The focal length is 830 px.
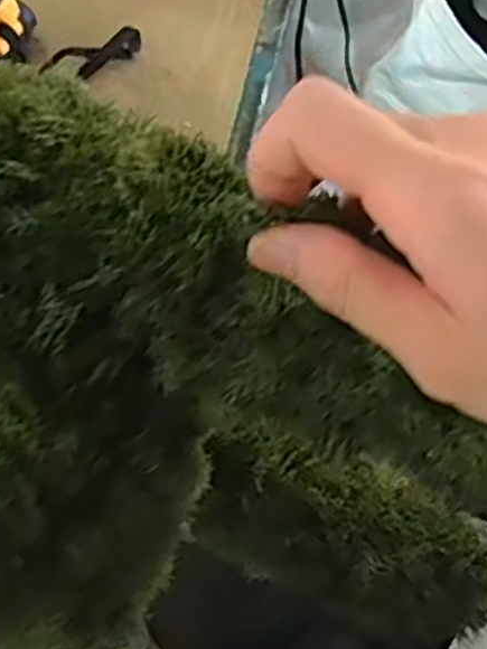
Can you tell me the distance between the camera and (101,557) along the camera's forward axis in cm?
27.1

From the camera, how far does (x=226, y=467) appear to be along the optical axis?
384 mm

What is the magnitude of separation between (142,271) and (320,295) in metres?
0.057

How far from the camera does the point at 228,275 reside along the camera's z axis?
253 millimetres

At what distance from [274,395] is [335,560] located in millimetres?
149

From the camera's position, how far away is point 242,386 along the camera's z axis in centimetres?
26.5

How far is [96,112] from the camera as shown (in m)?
0.278

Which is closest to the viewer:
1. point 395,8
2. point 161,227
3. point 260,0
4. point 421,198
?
point 421,198

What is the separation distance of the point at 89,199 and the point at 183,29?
354 mm

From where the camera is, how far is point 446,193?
0.644 feet

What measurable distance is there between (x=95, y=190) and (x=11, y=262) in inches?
1.37

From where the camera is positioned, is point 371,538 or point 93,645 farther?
point 371,538

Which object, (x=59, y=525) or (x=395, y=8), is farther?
(x=395, y=8)

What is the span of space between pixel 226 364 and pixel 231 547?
0.545 feet

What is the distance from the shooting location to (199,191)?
0.262m

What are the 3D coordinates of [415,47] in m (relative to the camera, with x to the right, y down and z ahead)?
(0.125, -0.201, 0.586)

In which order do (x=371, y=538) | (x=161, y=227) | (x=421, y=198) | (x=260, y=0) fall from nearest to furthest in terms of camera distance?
1. (x=421, y=198)
2. (x=161, y=227)
3. (x=371, y=538)
4. (x=260, y=0)

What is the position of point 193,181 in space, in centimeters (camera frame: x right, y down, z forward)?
(-1.6, -4.6, 26.4)

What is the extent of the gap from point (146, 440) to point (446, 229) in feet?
0.437

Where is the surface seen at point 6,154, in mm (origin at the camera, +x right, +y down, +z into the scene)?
(-75, -54, 264)

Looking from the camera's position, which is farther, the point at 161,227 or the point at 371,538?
the point at 371,538

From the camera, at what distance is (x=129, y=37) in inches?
22.05

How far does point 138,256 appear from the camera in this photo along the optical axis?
0.252 meters
